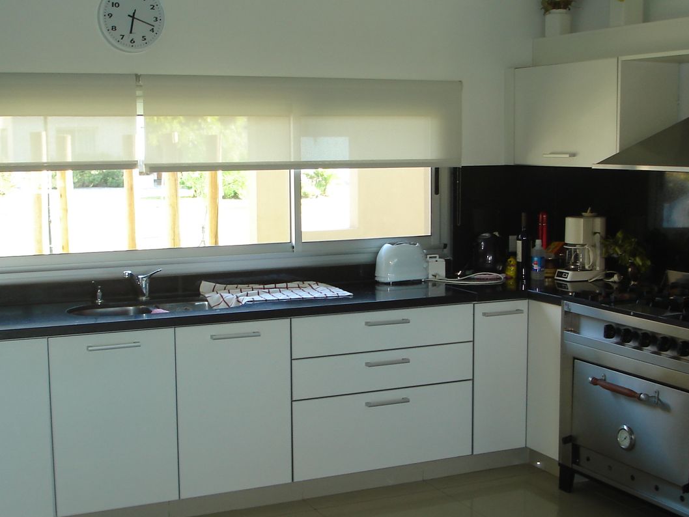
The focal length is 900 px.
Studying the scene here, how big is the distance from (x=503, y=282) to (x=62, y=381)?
2153 millimetres

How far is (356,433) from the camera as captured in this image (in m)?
4.00

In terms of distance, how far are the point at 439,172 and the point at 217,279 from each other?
4.29 feet

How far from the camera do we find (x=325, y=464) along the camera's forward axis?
13.0 ft

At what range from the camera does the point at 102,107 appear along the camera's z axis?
3.91 metres

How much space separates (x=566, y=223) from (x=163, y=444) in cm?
219

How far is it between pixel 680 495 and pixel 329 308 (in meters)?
1.59

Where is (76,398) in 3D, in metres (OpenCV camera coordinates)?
(-1.06, 0.56, 3.54)

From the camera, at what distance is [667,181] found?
13.6 feet

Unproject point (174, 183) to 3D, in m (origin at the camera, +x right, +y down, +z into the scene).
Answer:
(-0.80, -0.36, 4.22)

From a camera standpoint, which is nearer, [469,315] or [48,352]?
[48,352]

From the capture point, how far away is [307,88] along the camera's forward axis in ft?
14.0

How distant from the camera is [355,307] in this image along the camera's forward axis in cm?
394

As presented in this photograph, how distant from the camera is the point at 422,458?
4.16 m

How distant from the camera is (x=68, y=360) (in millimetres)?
3512

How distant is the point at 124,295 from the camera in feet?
13.5

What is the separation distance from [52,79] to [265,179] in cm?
111

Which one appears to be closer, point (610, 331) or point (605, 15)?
point (610, 331)

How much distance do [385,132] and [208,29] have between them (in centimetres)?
99

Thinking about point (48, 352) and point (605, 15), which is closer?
point (48, 352)

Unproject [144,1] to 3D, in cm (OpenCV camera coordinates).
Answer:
(-88, -113, 396)
